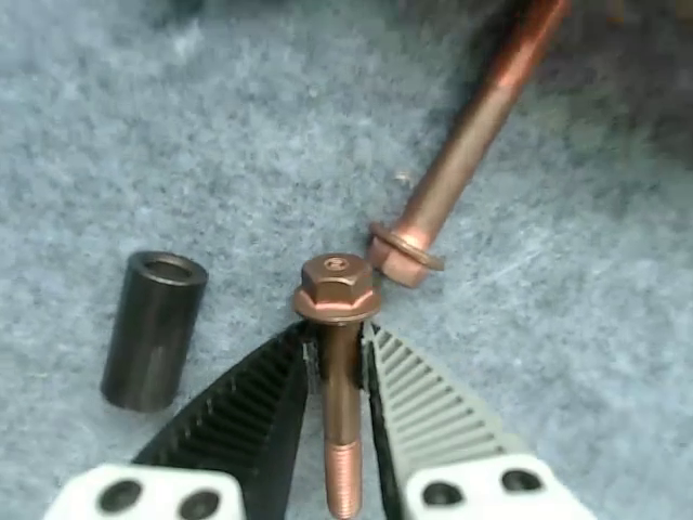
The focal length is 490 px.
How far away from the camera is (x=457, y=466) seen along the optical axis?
0.078m

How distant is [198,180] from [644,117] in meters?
0.110

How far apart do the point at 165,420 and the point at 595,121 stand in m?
0.135

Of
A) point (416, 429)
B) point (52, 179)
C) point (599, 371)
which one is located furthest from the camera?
point (599, 371)

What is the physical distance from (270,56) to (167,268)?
0.173ft

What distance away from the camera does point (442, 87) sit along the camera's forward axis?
11.4 cm

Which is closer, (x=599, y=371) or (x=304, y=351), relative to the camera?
(x=304, y=351)

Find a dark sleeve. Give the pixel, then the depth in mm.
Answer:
(155, 332), 109 mm

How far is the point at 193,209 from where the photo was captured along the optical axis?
0.383 ft

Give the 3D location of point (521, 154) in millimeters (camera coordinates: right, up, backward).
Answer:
(43, 26, -121)

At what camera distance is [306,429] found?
13.8 centimetres

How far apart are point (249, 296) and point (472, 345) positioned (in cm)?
6.3

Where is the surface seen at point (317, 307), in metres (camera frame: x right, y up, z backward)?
(-0.006, -0.010, -0.108)

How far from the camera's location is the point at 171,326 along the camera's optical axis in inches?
4.34

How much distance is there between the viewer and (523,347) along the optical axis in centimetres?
13.8

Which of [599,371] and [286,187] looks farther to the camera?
[599,371]

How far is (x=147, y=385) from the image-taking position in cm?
11.3

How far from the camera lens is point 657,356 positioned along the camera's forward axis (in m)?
0.144
